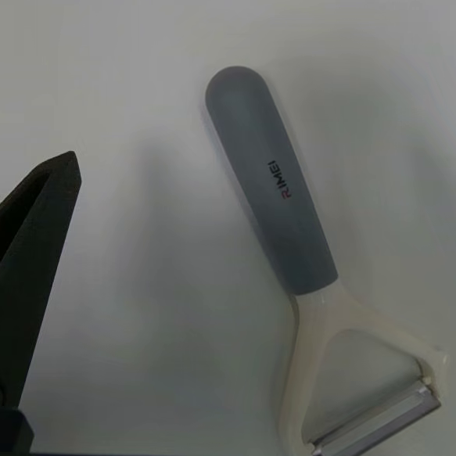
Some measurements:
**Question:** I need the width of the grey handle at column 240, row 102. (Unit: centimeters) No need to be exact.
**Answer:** To grasp the grey handle at column 240, row 102, the gripper must open about 3 cm.

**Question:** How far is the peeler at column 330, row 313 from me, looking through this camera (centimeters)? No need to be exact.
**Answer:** The camera sees the peeler at column 330, row 313 at a depth of 25 cm.

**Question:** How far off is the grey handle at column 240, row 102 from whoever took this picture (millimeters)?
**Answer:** The camera is separated from the grey handle at column 240, row 102 by 221 mm.

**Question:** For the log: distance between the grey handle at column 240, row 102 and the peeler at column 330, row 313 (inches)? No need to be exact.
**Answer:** The distance from the grey handle at column 240, row 102 to the peeler at column 330, row 313 is 4 in.

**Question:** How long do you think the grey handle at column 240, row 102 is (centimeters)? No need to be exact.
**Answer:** The true length of the grey handle at column 240, row 102, not its pixel size, is 11 cm.

